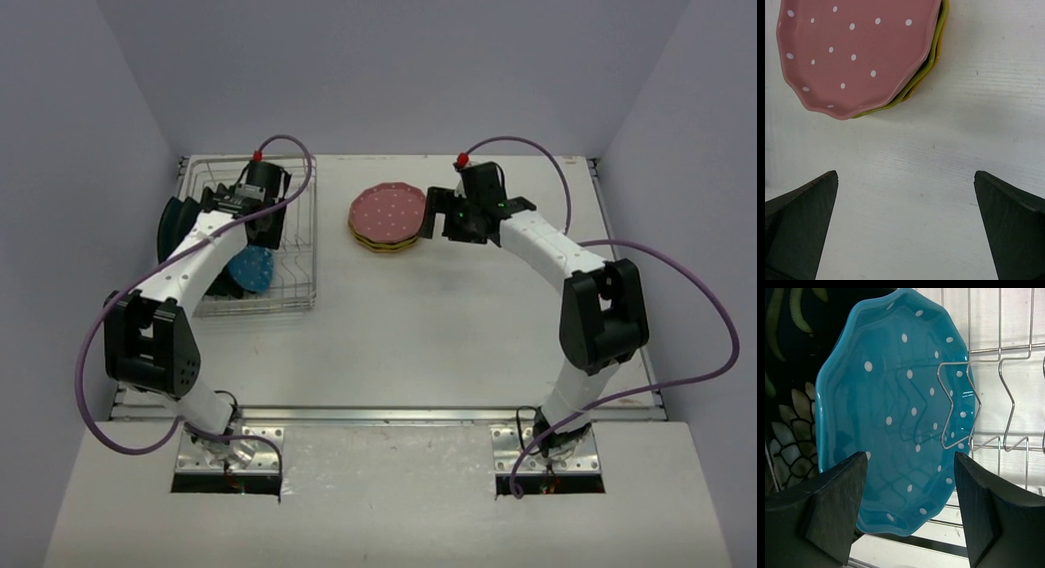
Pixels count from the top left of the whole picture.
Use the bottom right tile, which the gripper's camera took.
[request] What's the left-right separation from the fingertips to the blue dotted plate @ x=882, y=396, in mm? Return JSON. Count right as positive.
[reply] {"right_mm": -19}
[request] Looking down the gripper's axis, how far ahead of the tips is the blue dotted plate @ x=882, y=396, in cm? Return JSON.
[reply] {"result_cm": 4.2}
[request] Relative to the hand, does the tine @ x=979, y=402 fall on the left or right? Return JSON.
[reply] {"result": "right"}
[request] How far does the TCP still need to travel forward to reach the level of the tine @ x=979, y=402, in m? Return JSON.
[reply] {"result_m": 0.117}
